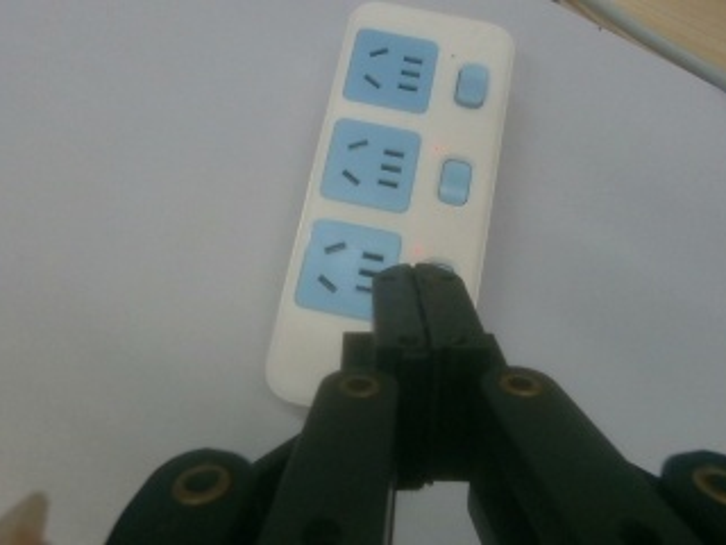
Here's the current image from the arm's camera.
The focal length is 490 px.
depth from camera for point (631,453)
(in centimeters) 19.9cm.
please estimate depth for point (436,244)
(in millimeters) Around 185mm.
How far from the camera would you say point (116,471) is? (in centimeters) The depth is 19.2cm.
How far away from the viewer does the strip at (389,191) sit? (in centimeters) 18.8cm from the camera.
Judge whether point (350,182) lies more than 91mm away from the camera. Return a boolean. true
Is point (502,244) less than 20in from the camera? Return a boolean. true
